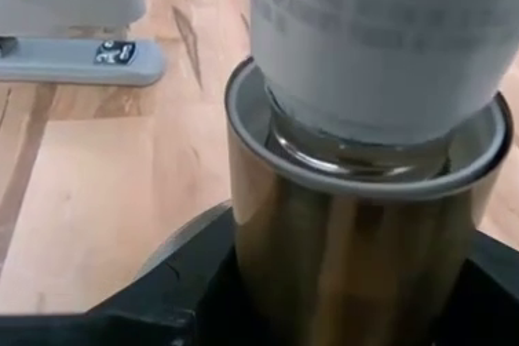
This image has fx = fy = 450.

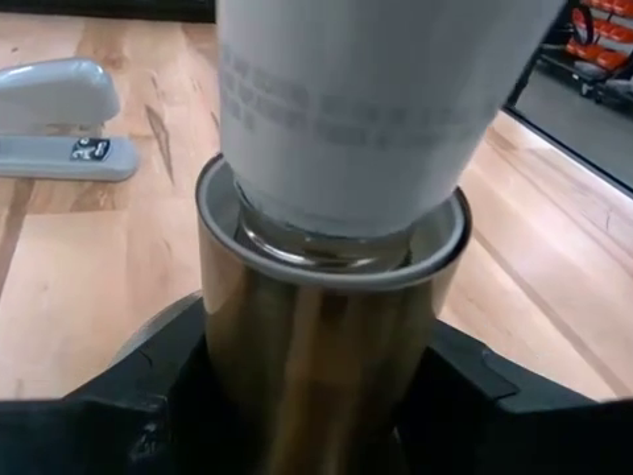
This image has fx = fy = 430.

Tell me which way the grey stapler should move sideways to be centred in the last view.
Right.
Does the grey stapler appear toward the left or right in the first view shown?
Left.
